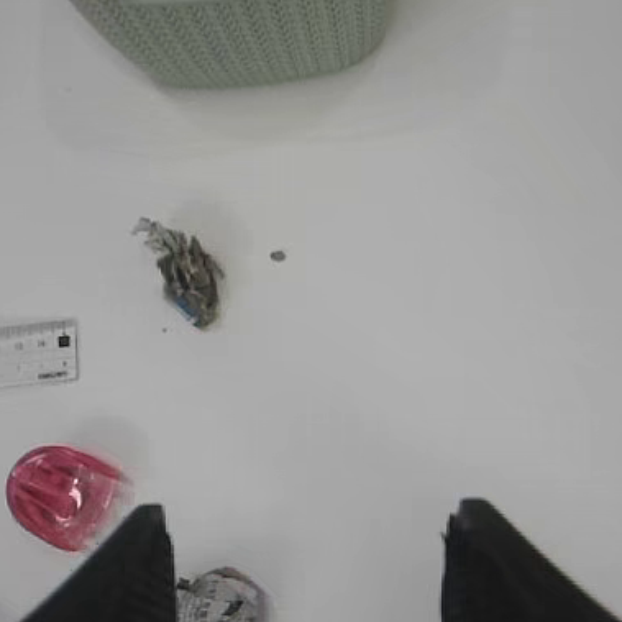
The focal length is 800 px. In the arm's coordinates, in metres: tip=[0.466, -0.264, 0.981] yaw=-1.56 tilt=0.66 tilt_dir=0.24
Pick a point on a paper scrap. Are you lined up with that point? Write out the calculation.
Paper scrap: pixel (220, 606)
Spot straight below the gripper: (388, 529)
Error right in the image ≈ -0.059 m
Error up in the image ≈ -0.026 m
Image right, in the arm's axes = (cos(yaw), sin(yaw)) = (cos(-1.56), sin(-1.56)) = (0.011, -1.000)
Image up, in the arm's axes = (-sin(yaw), cos(yaw)) = (1.000, 0.011)
Move = error right × image right + error up × image up = -0.059 × (0.011, -1.000) + (-0.026) × (1.000, 0.011) = (-0.027, 0.059) m
Goal = tip + move = (0.466, -0.264) + (-0.027, 0.059) = (0.439, -0.205) m
Length of the move = √((-0.027)² + 0.059²) = 0.065 m
Lined up (within 0.02 m)? 0.065 ≥ 0.02, so no
